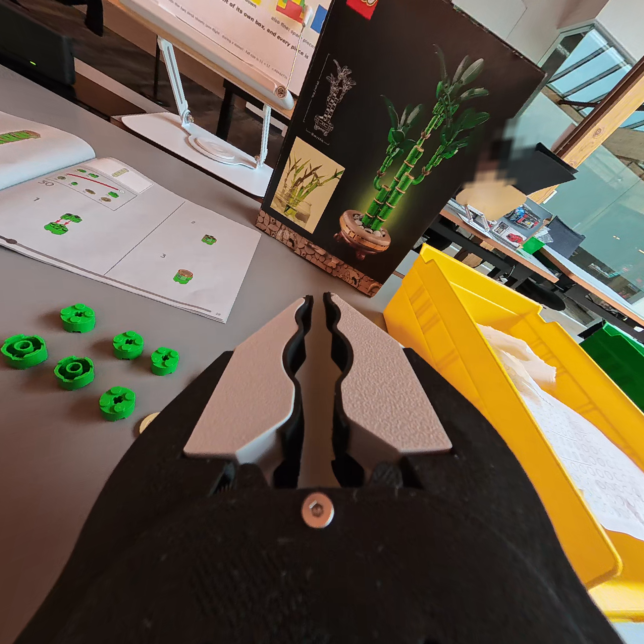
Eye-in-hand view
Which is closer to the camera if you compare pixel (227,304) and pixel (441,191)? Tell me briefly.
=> Of pixel (227,304) and pixel (441,191), the camera is closer to pixel (227,304).
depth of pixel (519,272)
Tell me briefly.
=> From where the picture was taken, pixel (519,272) is about 71.5 inches away.
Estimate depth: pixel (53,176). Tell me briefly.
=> The camera sees pixel (53,176) at a depth of 9.6 inches.
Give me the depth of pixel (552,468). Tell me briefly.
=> Looking through the camera, pixel (552,468) is about 5.5 inches away.
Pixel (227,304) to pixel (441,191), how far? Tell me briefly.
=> In the real scene, pixel (227,304) and pixel (441,191) are separated by 9.9 inches, point to point.
